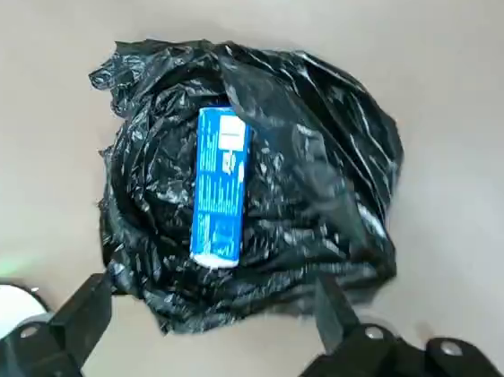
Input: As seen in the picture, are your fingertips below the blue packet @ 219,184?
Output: yes
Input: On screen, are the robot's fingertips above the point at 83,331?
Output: yes
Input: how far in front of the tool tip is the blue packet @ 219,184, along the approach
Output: 22.7 cm
